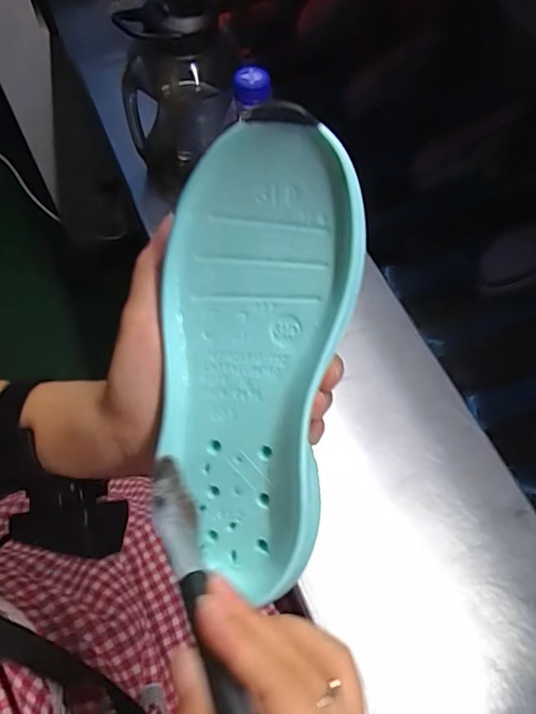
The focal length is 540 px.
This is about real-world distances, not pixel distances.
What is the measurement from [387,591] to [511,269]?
419 mm

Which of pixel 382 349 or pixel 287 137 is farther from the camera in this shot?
pixel 382 349

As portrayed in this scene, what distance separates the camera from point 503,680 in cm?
44.6

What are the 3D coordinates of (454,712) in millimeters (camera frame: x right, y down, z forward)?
(152, 289, 436)

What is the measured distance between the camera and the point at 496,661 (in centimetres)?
45.1

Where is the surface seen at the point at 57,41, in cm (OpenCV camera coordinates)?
(-37.5, -56.3, 95.7)

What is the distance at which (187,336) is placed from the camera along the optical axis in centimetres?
25.0

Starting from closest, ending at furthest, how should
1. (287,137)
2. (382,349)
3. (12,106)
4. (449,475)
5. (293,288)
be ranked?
(287,137)
(293,288)
(449,475)
(382,349)
(12,106)

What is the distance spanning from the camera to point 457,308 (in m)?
0.667

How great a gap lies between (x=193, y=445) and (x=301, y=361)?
6.5 centimetres

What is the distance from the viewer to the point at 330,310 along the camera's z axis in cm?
23.3

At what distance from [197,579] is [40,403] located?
0.412 feet

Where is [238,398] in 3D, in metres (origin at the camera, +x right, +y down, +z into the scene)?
(-0.014, 0.019, 0.248)

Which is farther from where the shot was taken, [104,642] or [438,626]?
[438,626]

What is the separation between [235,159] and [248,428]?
0.386ft

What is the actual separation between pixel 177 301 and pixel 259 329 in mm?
40

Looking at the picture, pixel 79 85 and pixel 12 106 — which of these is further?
pixel 12 106

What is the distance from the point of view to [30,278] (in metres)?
1.719

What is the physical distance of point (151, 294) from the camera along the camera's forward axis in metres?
0.248

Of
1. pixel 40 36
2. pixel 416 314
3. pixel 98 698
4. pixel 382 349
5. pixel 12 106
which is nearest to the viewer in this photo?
pixel 98 698

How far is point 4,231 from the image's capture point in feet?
5.575

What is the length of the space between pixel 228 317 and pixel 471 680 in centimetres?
39.7

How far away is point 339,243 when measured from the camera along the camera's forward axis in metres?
0.227
